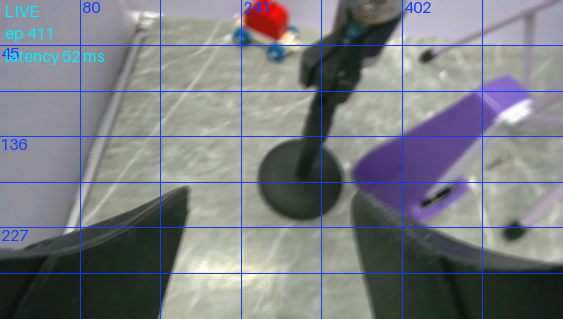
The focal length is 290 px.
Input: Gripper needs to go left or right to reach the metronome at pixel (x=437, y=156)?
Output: right
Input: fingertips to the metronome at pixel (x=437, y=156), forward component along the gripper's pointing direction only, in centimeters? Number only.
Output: 8.5
